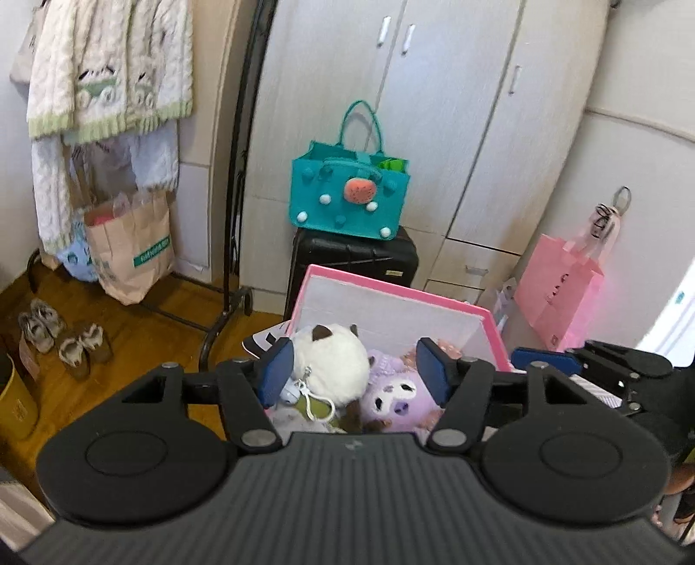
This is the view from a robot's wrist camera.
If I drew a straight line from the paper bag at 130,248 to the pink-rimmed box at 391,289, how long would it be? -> 36.8 inches
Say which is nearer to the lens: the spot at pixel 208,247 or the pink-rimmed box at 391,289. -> the pink-rimmed box at 391,289
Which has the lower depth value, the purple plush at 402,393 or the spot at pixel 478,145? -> the purple plush at 402,393
